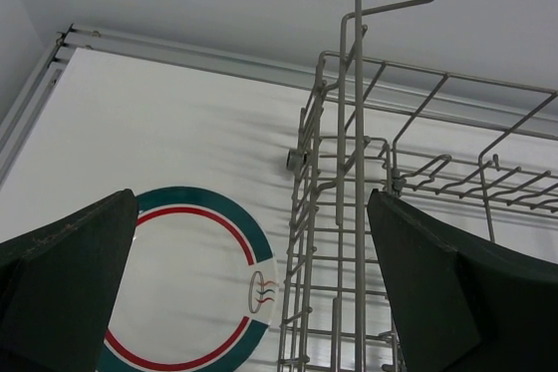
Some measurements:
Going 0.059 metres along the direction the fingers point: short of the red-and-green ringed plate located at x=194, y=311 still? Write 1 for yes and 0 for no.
0
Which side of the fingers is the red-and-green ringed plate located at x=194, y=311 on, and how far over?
Approximately 0.065 metres to the left.
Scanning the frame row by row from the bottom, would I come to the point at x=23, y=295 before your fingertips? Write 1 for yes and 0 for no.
1.
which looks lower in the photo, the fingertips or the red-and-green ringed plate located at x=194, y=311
The red-and-green ringed plate located at x=194, y=311 is lower in the photo.
